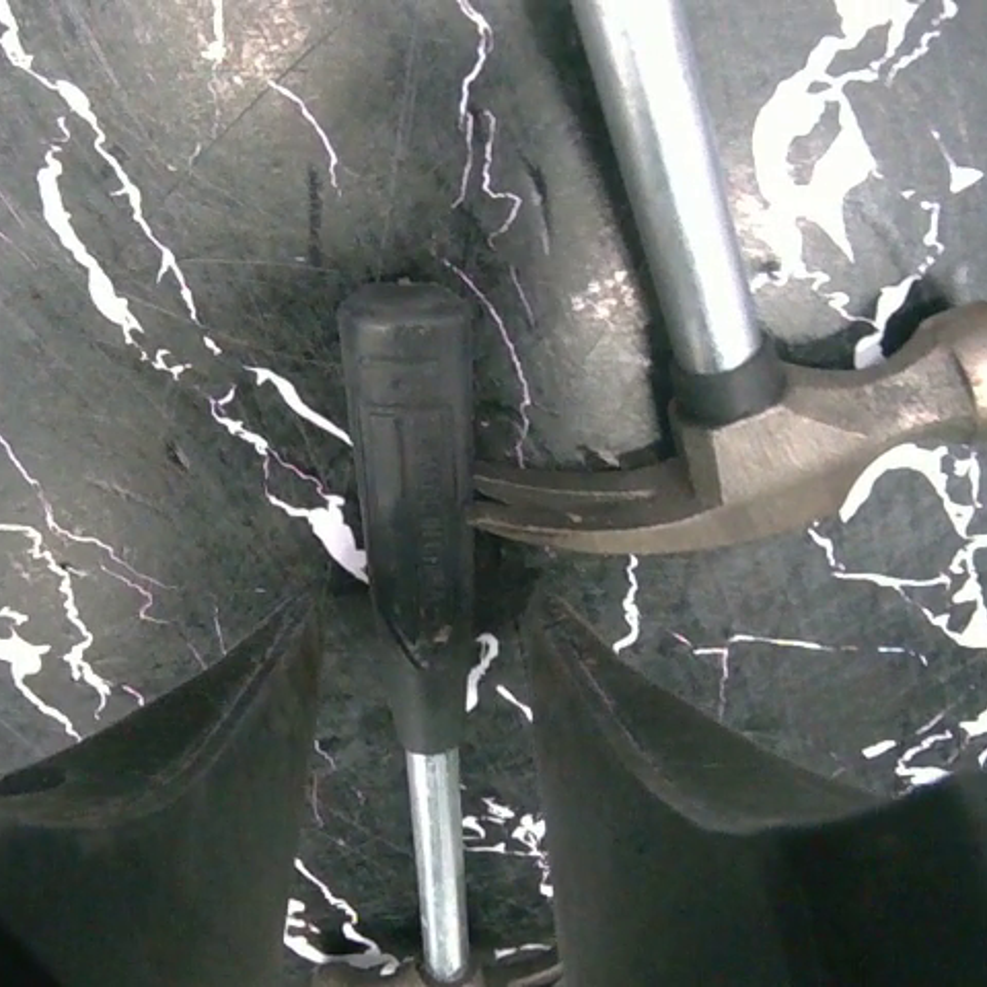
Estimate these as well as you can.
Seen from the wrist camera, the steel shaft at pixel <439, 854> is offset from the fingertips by 0.9 centimeters to the right.
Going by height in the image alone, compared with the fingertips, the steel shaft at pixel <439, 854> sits lower.
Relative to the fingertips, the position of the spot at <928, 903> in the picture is lower.
